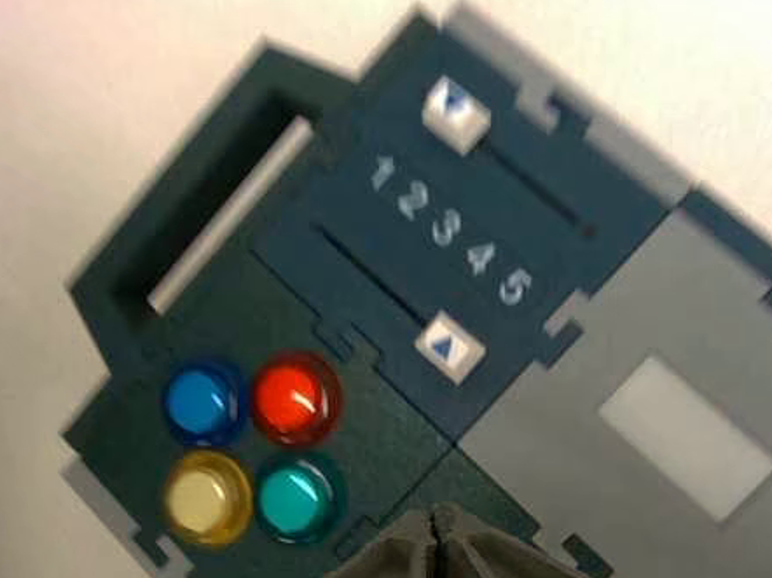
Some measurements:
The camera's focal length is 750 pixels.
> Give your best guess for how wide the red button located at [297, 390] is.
~2.8 centimetres
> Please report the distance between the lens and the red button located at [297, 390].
~24.4 centimetres
